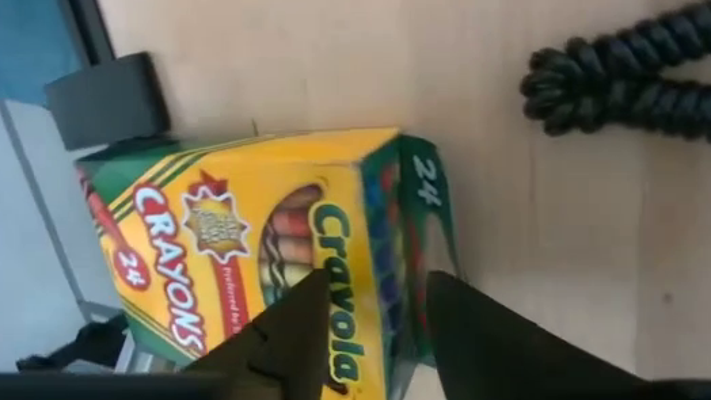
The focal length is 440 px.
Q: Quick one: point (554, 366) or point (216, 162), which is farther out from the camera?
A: Point (216, 162) is further away.
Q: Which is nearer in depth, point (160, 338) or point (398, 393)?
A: Pretty sure it's point (398, 393).
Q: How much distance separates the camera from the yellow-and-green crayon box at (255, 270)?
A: It's roughly 10.9 centimetres from the lens.
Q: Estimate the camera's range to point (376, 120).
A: Looks like 11.0 centimetres.
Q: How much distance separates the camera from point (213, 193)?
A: 10.6 centimetres or so.
